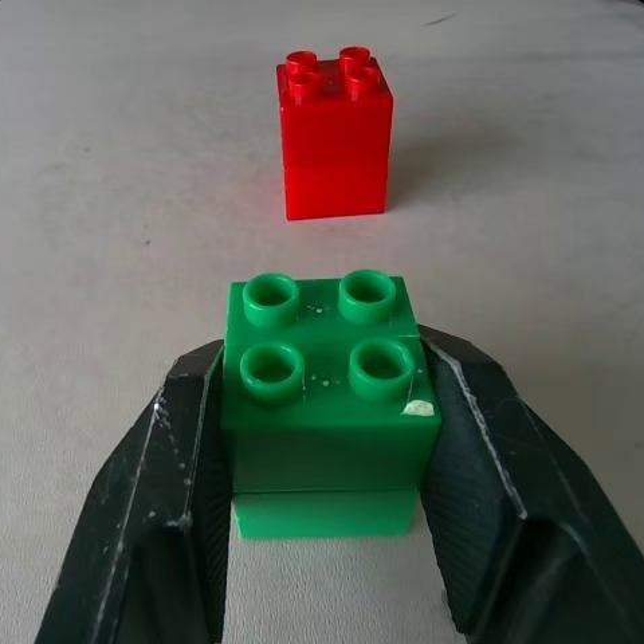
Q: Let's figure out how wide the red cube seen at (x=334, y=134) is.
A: 1.2 in.
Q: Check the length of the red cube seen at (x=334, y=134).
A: 1.8 in.
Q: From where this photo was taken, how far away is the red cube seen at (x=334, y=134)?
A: 5.7 in.
